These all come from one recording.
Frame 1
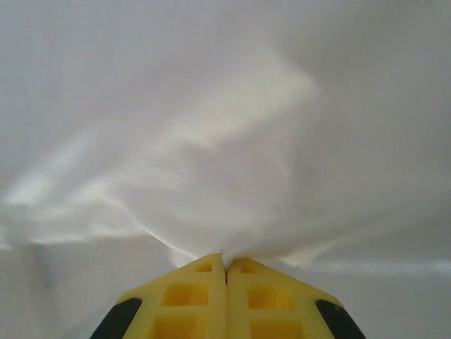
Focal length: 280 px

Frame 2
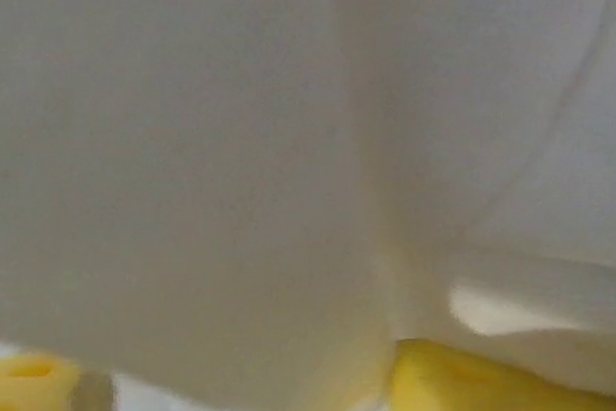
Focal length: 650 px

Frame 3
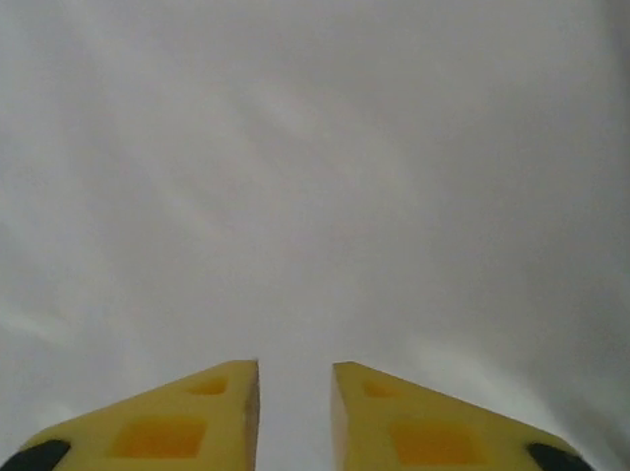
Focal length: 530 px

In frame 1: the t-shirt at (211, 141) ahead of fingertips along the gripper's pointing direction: 80 mm
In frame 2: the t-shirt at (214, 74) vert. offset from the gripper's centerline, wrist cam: up: 39 mm
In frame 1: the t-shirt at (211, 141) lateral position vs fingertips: left: 9 mm
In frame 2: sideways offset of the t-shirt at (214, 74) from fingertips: left: 6 mm
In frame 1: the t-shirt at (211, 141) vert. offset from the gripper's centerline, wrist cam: up: 15 mm
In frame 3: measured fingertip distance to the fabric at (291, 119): 105 mm
